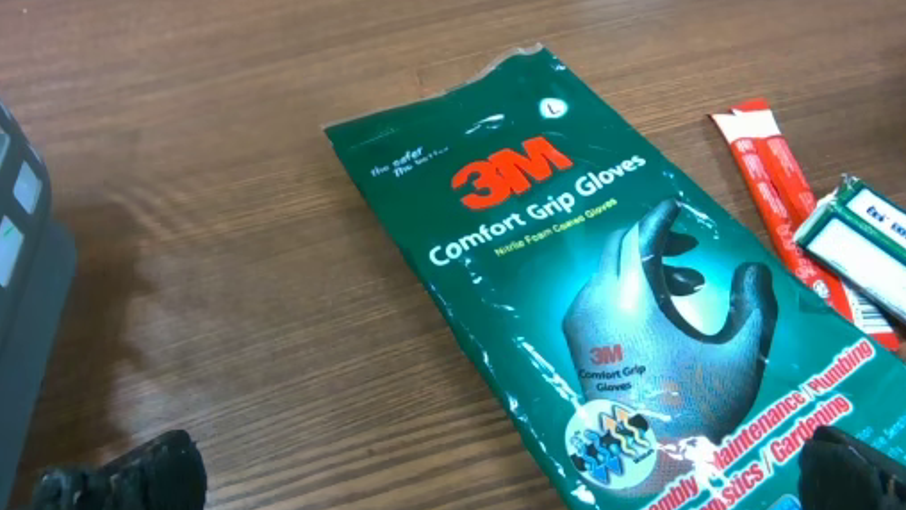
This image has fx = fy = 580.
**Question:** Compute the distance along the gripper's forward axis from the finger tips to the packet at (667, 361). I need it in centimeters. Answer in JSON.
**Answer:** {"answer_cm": 10.7}

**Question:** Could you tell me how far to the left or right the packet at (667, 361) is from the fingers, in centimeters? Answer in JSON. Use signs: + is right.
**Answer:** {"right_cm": 6.1}

